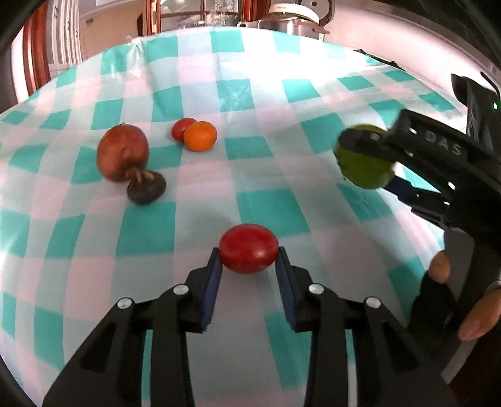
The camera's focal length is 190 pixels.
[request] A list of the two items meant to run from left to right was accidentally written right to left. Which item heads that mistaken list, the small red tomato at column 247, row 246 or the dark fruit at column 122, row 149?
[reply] the small red tomato
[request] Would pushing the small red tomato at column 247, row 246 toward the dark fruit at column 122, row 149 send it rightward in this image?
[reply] no
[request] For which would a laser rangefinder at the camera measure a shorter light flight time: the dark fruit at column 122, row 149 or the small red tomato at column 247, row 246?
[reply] the small red tomato
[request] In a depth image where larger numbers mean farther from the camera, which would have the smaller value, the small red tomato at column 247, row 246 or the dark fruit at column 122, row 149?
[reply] the small red tomato
